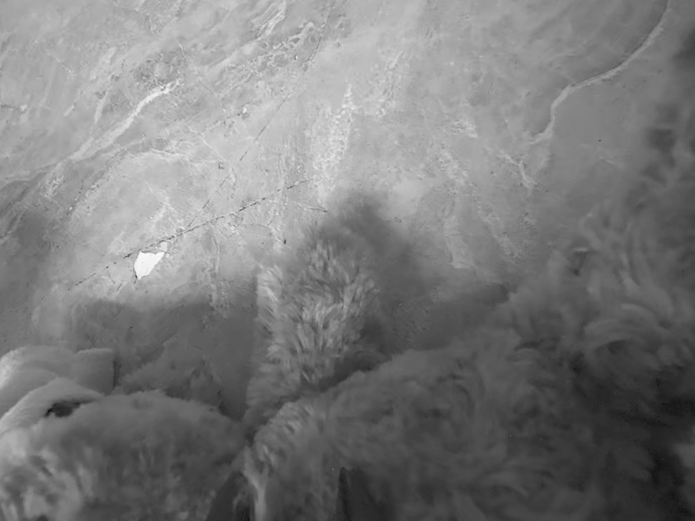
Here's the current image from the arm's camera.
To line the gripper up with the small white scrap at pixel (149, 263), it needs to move 8 cm to the left.
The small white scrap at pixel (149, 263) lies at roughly 23 cm from the camera.
